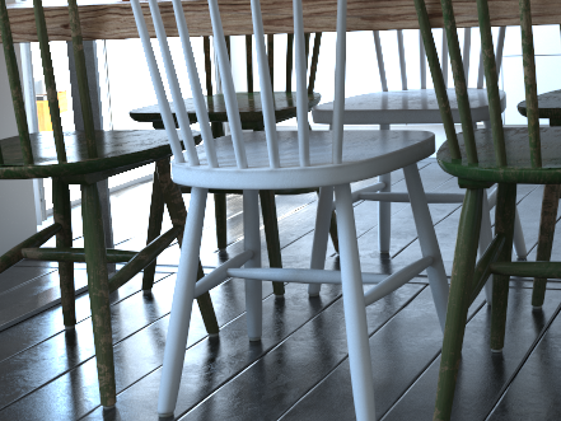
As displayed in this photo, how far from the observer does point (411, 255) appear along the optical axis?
2973 millimetres

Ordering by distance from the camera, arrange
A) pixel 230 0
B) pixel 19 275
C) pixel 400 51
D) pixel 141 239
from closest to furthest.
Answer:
pixel 230 0
pixel 400 51
pixel 19 275
pixel 141 239

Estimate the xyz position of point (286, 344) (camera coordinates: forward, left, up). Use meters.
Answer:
(2.35, -0.02, -0.27)

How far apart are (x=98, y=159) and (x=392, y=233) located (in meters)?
1.35

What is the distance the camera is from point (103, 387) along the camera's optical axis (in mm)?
2085

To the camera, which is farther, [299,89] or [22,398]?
[22,398]

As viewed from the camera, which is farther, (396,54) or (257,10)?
(396,54)

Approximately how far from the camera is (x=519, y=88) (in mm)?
4167

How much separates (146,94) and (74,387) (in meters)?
12.7

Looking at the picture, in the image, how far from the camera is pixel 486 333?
2.30 meters

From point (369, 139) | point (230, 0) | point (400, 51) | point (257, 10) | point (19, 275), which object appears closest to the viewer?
point (257, 10)

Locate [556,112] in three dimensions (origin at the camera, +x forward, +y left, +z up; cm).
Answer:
(232, -58, 21)

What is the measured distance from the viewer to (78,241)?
137 inches

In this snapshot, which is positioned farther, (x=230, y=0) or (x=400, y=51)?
(x=400, y=51)

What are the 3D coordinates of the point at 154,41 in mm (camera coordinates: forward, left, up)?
(14432, 1593, 2161)

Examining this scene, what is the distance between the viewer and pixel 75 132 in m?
2.44

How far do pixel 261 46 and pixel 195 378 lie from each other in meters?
0.74

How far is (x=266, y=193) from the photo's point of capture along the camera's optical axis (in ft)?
8.78

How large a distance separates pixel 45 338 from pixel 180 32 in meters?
0.99

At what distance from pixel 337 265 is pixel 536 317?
2.22 ft

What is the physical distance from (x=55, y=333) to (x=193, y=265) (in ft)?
2.23

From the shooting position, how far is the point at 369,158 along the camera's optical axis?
186 centimetres

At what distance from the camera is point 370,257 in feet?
9.79
